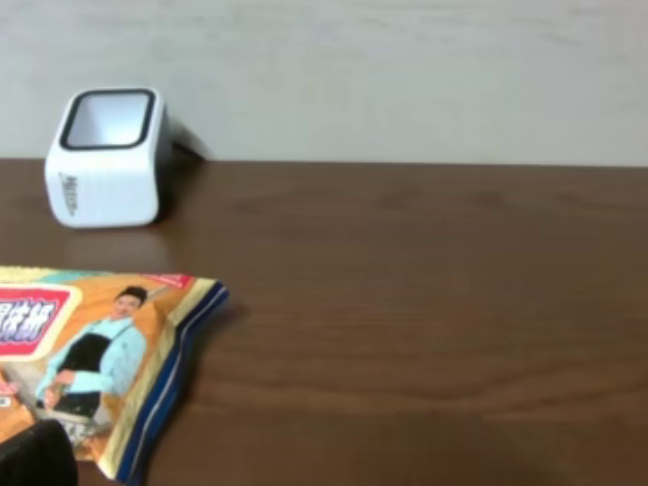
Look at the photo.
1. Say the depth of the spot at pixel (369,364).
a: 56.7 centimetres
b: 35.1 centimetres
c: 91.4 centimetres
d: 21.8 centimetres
b
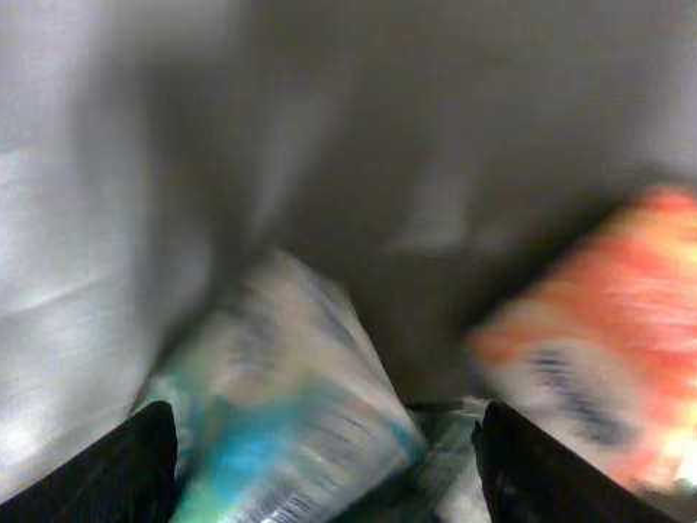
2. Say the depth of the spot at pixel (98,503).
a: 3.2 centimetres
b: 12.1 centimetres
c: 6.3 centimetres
c
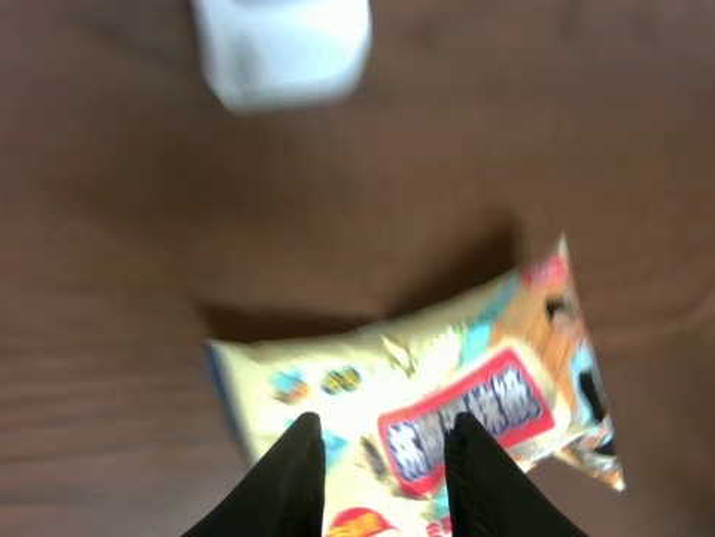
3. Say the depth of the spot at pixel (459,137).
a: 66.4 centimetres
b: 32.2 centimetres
b
